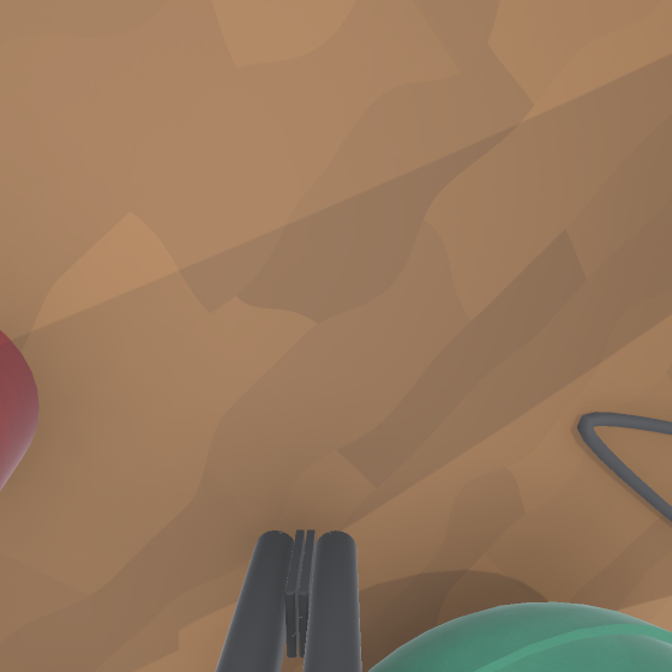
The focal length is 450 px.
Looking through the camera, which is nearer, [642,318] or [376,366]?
[376,366]

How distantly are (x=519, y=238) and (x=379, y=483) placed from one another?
0.075m

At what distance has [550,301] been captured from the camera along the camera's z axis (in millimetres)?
124

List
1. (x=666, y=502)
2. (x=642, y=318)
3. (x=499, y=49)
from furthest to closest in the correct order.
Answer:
(x=666, y=502)
(x=642, y=318)
(x=499, y=49)

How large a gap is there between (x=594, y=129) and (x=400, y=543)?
0.407 feet

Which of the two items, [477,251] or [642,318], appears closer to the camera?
[477,251]

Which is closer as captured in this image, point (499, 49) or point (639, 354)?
point (499, 49)

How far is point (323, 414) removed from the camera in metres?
0.111

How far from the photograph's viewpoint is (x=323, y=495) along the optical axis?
11.7 cm

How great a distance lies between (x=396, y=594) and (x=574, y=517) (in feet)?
0.219

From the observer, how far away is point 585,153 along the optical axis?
11.6 cm

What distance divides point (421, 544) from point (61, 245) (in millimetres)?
121

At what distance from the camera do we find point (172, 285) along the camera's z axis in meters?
0.093

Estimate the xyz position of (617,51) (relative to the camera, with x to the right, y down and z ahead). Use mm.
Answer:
(70, -71, 111)

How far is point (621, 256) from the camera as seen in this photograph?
12.8 centimetres

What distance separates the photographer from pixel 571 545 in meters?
0.154

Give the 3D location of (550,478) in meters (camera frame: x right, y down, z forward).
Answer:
(0.069, 0.045, 0.143)

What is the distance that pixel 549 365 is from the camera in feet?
0.427

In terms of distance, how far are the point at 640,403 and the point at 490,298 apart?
74 millimetres

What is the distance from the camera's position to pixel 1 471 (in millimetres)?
73

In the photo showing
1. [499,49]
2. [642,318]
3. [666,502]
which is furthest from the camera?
[666,502]

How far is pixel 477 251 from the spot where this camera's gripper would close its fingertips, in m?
0.088

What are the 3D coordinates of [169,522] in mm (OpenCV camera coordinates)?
(-39, 44, 106)

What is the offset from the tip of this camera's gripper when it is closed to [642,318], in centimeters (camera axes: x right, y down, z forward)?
(10.2, -6.0, 2.6)

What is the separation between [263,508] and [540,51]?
5.09 inches
